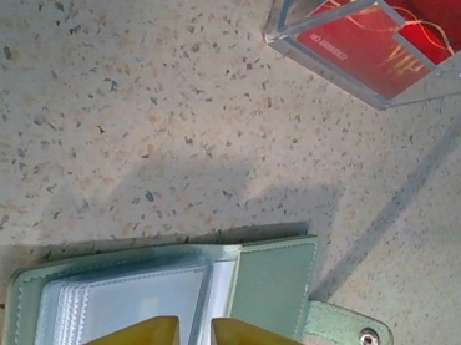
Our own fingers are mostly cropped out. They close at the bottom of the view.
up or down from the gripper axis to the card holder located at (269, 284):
down
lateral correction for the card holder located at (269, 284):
right
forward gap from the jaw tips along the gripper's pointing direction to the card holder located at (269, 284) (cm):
11.2
